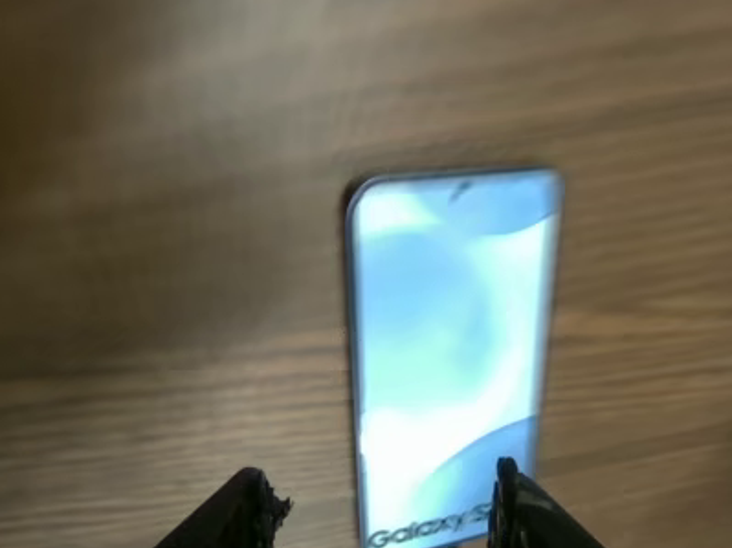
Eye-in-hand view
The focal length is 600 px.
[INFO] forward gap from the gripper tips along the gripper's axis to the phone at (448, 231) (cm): 12
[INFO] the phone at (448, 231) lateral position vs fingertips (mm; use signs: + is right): 20
